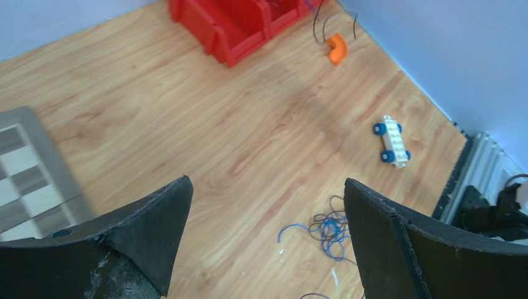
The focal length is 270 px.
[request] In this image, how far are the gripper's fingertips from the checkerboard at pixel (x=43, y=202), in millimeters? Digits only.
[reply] 329
